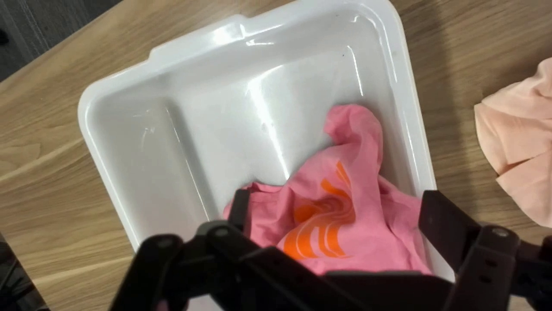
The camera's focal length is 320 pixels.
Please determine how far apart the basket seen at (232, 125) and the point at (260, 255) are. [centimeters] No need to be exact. 27 cm
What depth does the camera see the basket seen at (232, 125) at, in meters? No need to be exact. 0.35 m
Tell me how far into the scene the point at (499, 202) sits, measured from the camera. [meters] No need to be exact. 0.30 m
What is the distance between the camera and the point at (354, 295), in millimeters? 87 mm
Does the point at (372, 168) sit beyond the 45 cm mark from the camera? No
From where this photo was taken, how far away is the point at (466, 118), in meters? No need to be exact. 0.29 m
